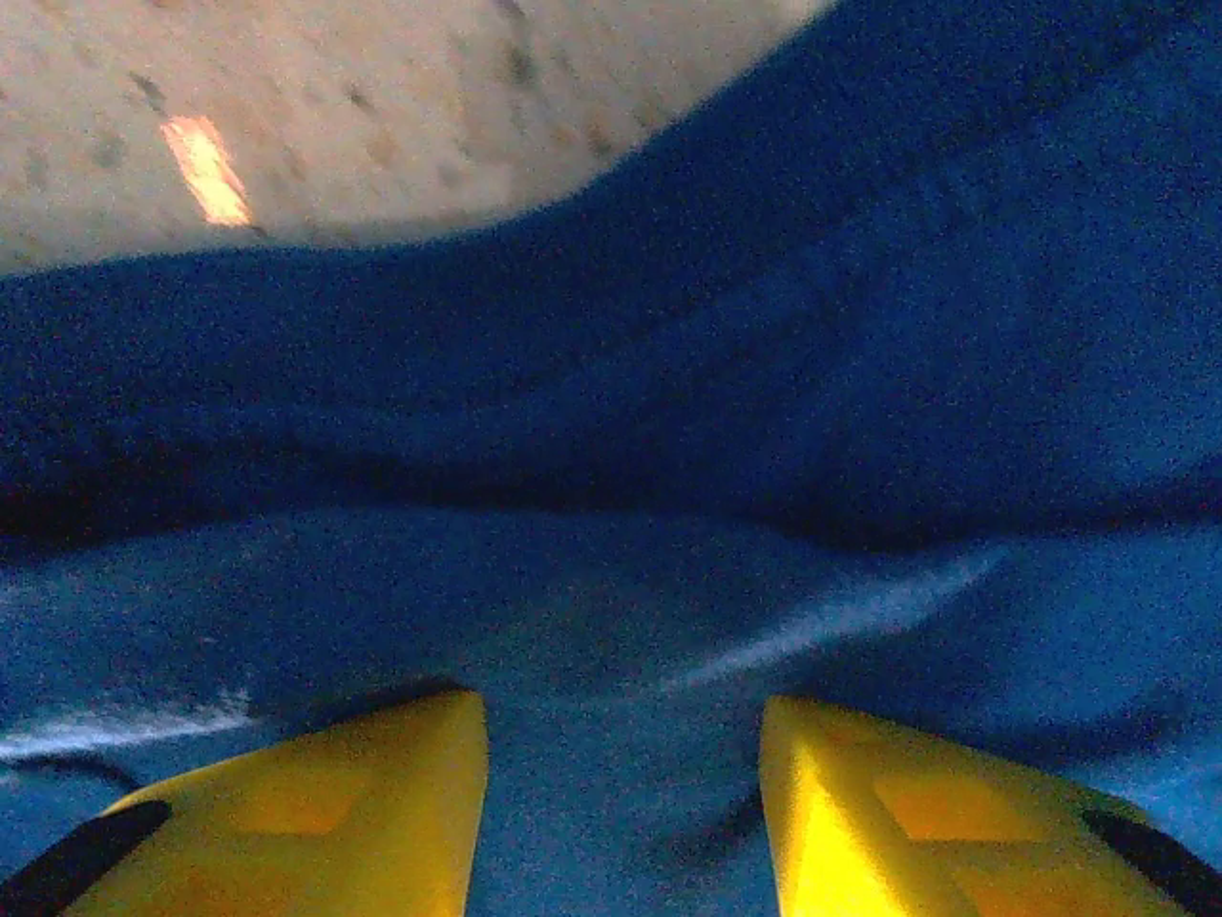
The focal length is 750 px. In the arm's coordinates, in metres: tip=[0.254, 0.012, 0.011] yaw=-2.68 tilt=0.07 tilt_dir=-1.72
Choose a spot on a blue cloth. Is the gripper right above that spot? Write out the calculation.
Blue cloth: pixel (833, 409)
Spot straight below the gripper: (621, 730)
Gap right in the image ≈ 0.022 m
Gap up in the image ≈ 0.042 m
Image right, in the arm's axes = (cos(yaw), sin(yaw)) = (cos(-2.68), sin(-2.68)) = (-0.895, -0.445)
Image up, in the arm's axes = (-sin(yaw), cos(yaw)) = (0.445, -0.895)
Move = gap right * image right + gap up * image up = 0.022 * (-0.895, -0.445) + 0.042 * (0.445, -0.895) = (-0.001, -0.047) m
Goal = tip + move = (0.254, 0.012) + (-0.001, -0.047) = (0.253, -0.035) m
Distance to move = sqrt((-0.001)^2 + (-0.047)^2) = 0.047 m
Lined up (within 0.02 m)? 0.047 >= 0.02, so no
